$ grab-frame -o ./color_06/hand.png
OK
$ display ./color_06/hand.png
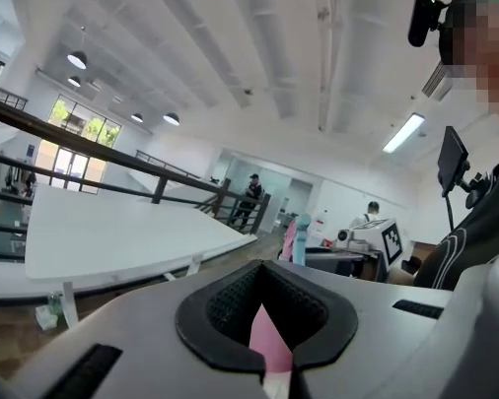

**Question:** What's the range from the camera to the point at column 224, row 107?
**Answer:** about 486 centimetres

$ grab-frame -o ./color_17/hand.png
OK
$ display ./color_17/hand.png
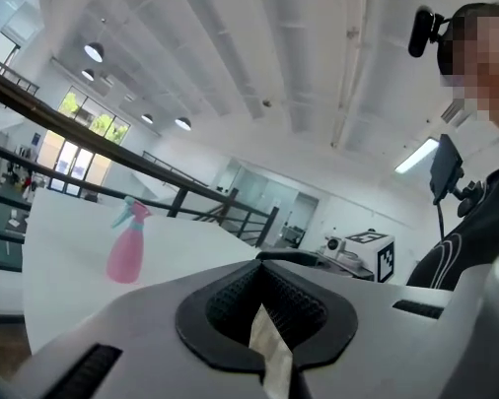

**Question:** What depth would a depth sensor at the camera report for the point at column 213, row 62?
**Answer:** about 291 centimetres

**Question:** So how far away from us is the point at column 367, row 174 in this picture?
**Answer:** about 330 centimetres

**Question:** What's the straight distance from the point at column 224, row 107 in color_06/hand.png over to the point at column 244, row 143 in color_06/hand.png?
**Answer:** about 181 centimetres

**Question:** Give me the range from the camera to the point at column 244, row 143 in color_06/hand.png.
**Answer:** about 448 centimetres

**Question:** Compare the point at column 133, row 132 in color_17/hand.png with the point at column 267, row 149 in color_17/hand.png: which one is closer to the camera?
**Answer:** the point at column 267, row 149 in color_17/hand.png

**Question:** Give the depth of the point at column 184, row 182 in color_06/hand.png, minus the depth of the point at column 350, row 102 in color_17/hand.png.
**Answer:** -66 centimetres

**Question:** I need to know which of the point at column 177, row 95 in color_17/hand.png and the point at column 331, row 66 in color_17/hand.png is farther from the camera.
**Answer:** the point at column 177, row 95 in color_17/hand.png

